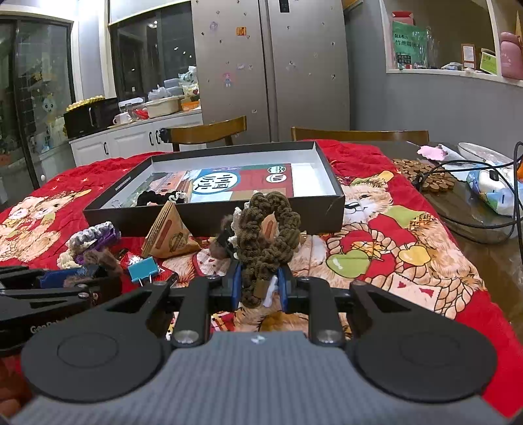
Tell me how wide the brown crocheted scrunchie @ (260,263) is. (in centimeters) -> 3.5
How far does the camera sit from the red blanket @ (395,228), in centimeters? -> 23.1
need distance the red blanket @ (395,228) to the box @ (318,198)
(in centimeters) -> 9.3
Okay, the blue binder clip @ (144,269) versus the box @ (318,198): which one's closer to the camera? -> blue binder clip
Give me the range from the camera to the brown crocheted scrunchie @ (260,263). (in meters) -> 0.137
